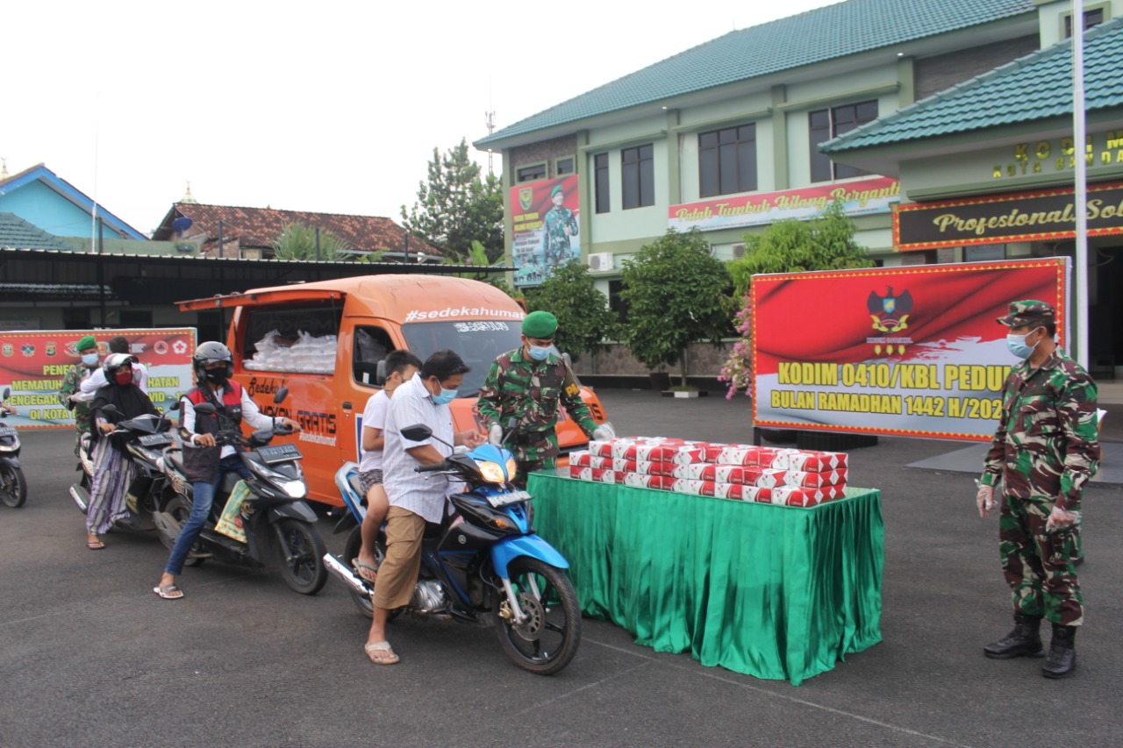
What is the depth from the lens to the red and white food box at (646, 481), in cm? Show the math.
Edge pixels: (623, 478), (673, 484)
Actual size across the line of sight ≈ 29.1 cm
Size in pixels = sqrt((673 - 623)^2 + (484 - 478)^2) = 50 px
Focal length ≈ 940 px
Depth = focal length * actual size / size in pixels = 940 * 29.1 / 50 = 547.1 cm
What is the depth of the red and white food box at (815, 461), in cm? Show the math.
Edge pixels: (790, 460), (847, 463)
Actual size across the line of sight ≈ 30.0 cm
Size in pixels = sqrt((847 - 790)^2 + (463 - 460)^2) = 57 px
Depth = focal length * actual size / size in pixels = 940 * 30.0 / 57 = 494.7 cm
